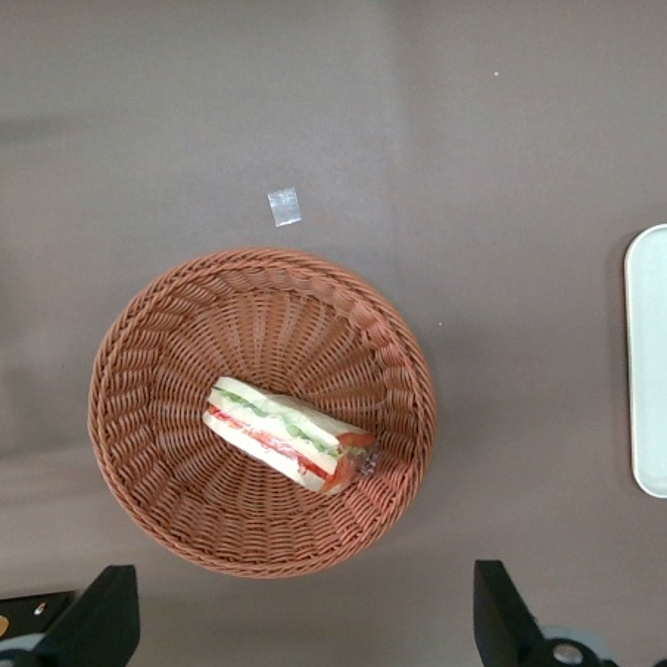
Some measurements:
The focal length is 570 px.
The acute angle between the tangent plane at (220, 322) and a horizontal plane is 5°.
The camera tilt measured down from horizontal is 82°.
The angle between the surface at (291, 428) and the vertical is 46°.
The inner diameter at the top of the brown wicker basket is 10.8 inches.
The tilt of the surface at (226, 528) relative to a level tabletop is 61°.
